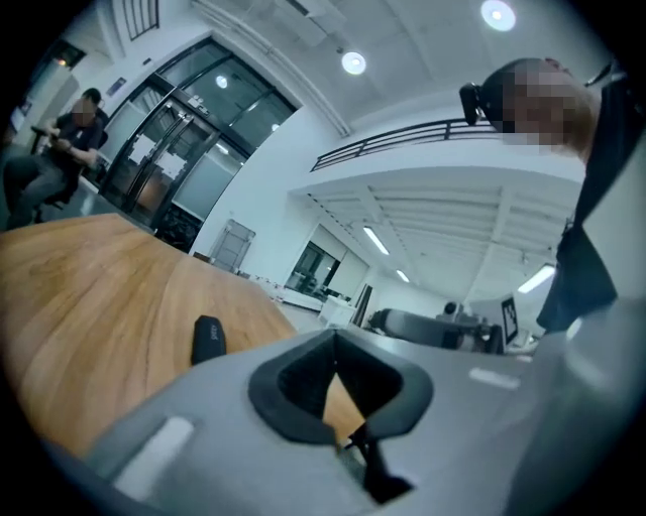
How far does the point at (x=302, y=181) sit from the point at (x=224, y=138), in m?
=> 1.94 m.
What distance is the point at (x=304, y=229) from the camera at, in m?
=> 3.63 m.
Tell me if the point at (x=217, y=231) is beyond 5 m from the camera. Answer yes or no.
=> No.
